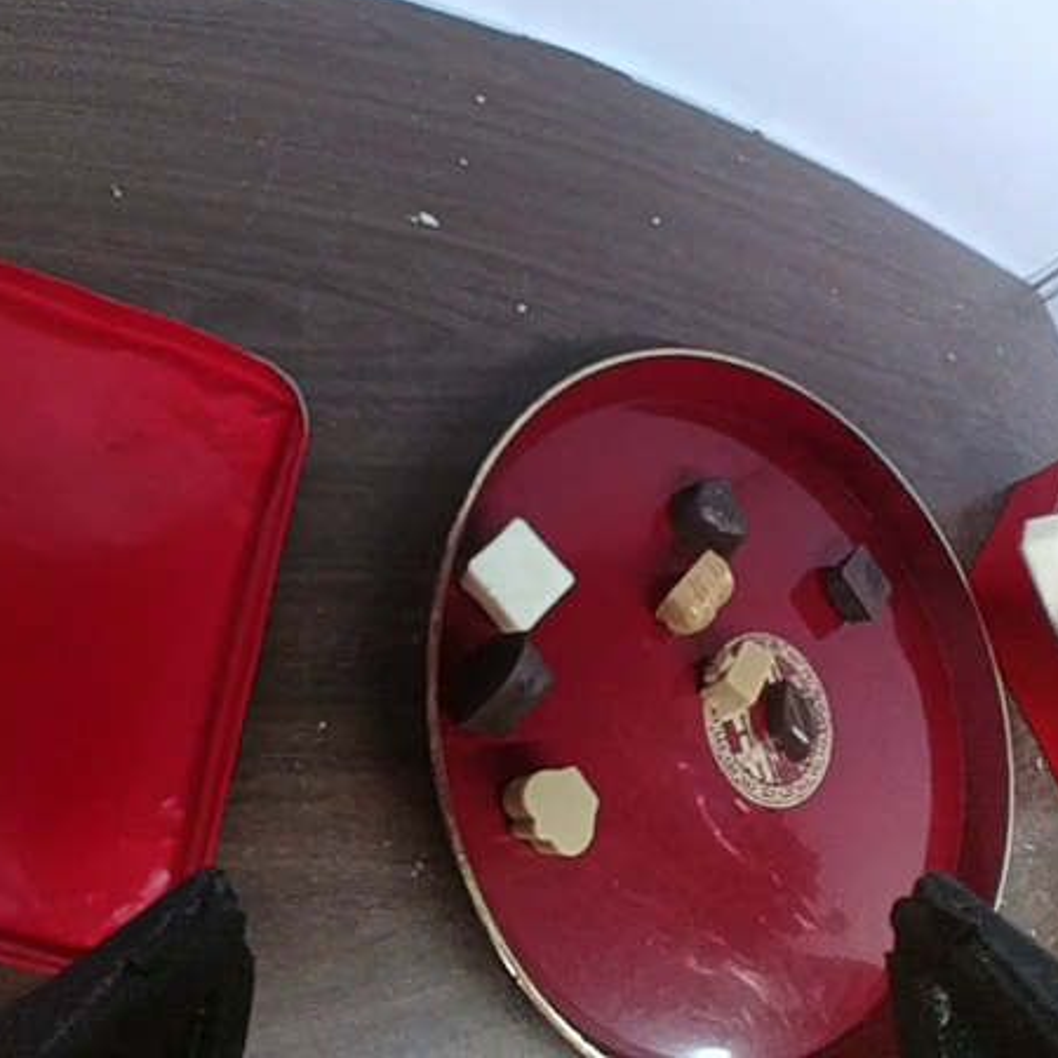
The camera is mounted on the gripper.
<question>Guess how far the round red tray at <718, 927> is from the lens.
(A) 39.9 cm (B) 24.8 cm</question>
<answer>(B) 24.8 cm</answer>
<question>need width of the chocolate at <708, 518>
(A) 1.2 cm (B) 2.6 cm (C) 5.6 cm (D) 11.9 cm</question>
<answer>(B) 2.6 cm</answer>
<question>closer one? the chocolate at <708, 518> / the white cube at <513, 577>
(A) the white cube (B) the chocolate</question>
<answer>(A) the white cube</answer>
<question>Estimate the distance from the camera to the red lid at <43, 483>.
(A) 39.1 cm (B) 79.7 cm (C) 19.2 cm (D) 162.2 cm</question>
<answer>(C) 19.2 cm</answer>
